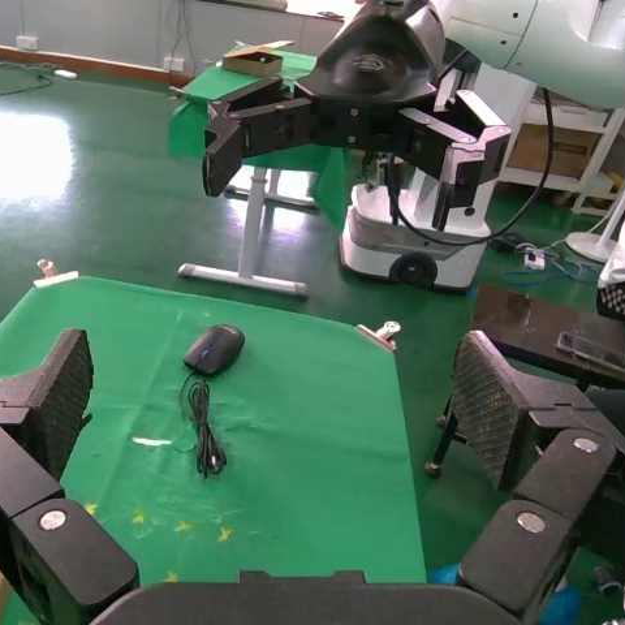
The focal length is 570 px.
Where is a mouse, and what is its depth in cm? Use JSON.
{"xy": [219, 344], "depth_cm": 76.7}
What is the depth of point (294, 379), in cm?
76.6
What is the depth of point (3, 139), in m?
3.081
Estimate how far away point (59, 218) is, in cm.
240.7
